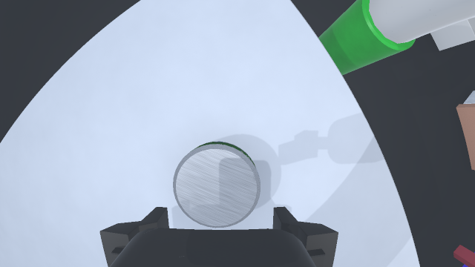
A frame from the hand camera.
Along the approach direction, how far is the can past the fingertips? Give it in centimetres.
About 8 cm.

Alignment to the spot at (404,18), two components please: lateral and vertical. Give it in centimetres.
Right by 18 cm / up by 17 cm.

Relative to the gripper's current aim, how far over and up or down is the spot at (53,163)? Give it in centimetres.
Left by 24 cm / up by 1 cm.

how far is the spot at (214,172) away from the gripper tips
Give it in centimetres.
About 8 cm.

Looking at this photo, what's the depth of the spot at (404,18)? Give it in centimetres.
About 17 cm.

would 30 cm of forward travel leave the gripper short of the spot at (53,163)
No.

